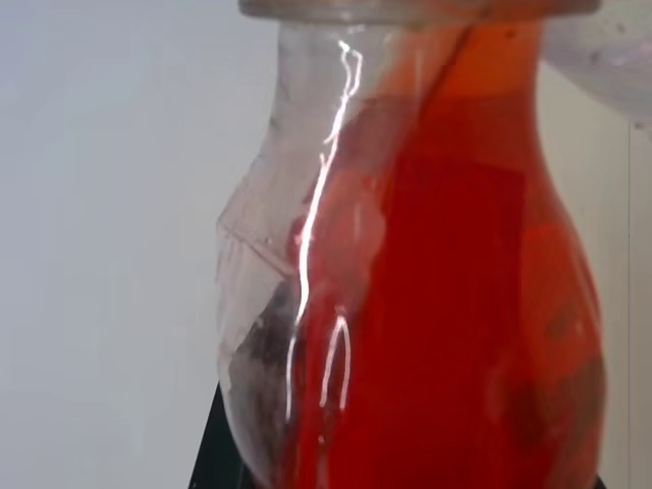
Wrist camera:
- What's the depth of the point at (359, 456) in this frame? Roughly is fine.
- 3 inches.
